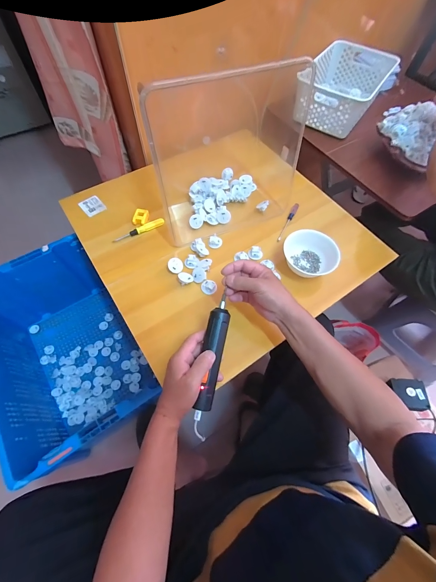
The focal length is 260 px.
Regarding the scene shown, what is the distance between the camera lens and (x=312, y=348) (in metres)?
0.409

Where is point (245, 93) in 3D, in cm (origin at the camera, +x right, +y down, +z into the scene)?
(7.5, -53.7, 70.2)

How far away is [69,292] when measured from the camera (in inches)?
40.14

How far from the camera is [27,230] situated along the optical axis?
5.712 feet

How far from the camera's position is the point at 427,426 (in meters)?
0.683

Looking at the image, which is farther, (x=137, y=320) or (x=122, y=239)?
(x=122, y=239)

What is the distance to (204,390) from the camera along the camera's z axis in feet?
1.333

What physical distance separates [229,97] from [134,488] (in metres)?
0.866

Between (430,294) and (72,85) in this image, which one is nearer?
(72,85)

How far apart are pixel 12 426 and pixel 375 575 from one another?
2.450ft

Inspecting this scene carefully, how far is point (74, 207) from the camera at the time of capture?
2.081ft

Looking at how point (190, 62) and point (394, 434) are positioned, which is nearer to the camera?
point (394, 434)

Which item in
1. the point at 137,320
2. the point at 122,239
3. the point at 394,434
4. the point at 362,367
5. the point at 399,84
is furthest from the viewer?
the point at 399,84

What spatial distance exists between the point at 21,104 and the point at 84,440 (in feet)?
5.766

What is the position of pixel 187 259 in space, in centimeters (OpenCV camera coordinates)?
(-6.6, -7.0, 56.2)

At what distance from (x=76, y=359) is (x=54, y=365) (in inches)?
3.02

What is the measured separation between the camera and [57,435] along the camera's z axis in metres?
0.756

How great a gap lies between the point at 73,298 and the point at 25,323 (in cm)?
18.1

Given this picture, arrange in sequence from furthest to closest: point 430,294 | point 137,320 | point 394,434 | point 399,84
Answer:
point 399,84 > point 430,294 > point 137,320 > point 394,434

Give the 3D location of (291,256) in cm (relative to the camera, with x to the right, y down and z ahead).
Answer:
(16.9, -8.0, 59.1)

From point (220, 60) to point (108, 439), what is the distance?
1.148m

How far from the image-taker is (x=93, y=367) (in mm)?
923

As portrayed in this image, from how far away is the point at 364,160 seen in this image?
816mm
